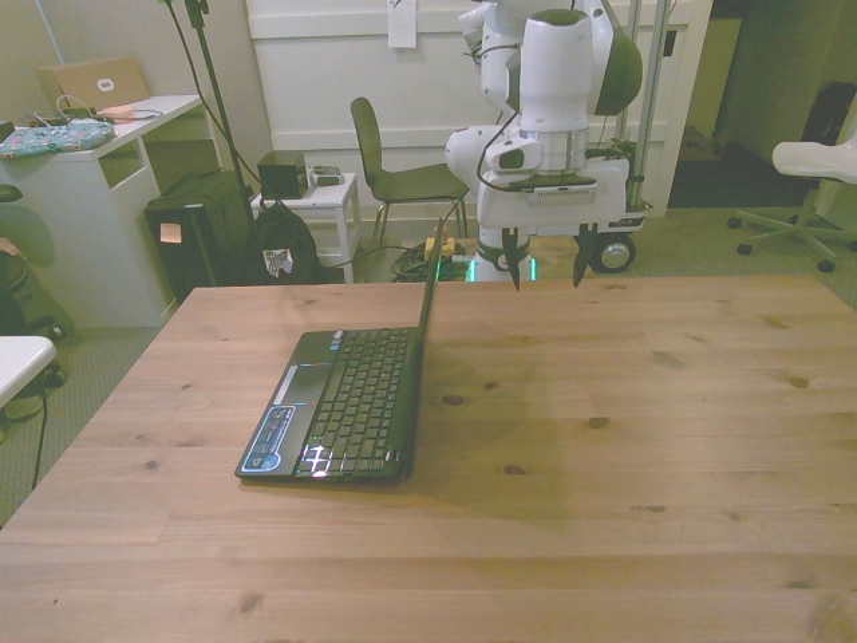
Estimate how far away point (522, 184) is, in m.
0.680
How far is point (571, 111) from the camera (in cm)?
62.3
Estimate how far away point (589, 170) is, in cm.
67.5
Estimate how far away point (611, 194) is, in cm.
68.9
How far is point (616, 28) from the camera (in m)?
0.709
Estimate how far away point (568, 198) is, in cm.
69.2
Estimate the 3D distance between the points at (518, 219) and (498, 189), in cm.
4.9
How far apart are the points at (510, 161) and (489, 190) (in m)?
0.046
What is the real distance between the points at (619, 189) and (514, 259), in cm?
16.2
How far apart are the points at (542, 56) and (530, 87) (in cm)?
3.5
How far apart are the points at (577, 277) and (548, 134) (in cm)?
21.1
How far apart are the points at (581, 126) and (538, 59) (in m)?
0.093
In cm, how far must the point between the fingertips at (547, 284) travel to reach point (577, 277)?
4.4
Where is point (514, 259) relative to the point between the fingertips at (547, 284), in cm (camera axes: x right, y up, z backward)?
-5.2, 3.4, 3.0
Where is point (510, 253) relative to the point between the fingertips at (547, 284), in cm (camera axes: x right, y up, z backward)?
-5.8, 4.1, 3.3
